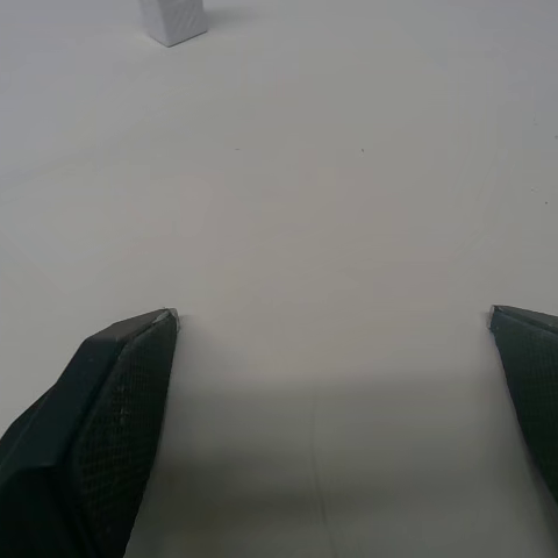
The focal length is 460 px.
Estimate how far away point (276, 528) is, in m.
0.080
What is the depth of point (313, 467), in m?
0.086
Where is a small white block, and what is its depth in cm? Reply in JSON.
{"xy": [173, 19], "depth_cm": 17.4}
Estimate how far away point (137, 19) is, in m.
0.195
